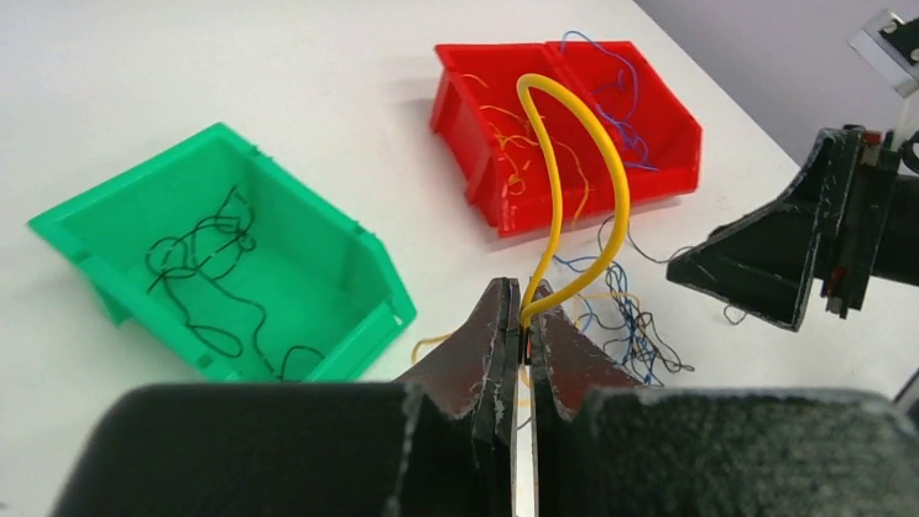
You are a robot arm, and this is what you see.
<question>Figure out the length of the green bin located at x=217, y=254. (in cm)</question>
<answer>18.5</answer>
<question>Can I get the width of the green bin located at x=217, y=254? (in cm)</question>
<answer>12.6</answer>
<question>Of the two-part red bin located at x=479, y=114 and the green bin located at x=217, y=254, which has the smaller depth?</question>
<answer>green bin</answer>
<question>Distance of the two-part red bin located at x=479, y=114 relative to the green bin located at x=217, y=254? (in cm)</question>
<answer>22.3</answer>
